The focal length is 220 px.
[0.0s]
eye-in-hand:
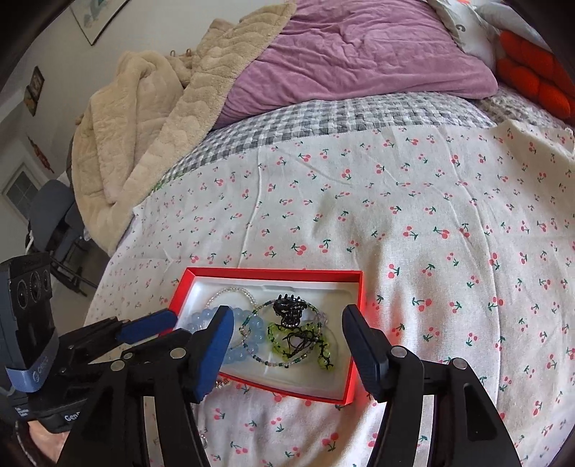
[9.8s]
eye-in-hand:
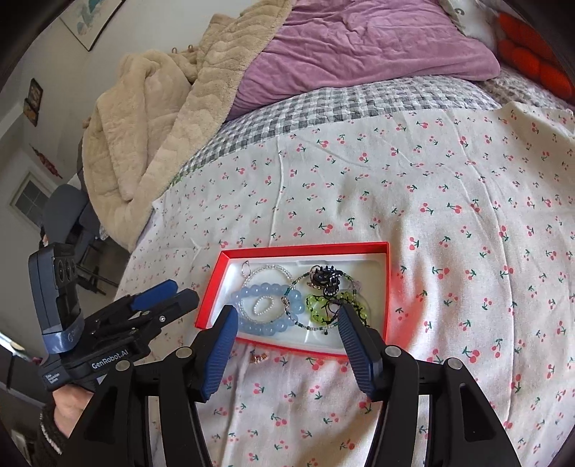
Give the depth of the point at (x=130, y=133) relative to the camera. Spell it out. Fifty-two centimetres.
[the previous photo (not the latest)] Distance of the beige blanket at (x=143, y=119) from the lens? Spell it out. Fifty-seven centimetres.
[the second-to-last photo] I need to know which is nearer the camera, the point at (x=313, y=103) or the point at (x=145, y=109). The point at (x=313, y=103).
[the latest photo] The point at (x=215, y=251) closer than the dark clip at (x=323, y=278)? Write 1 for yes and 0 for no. 0
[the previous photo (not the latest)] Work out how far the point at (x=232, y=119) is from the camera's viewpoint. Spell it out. Fifty-two centimetres.
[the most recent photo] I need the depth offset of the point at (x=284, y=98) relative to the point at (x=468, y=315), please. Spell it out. Thirty-three centimetres.
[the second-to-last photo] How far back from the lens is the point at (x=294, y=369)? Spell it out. Fourteen centimetres.
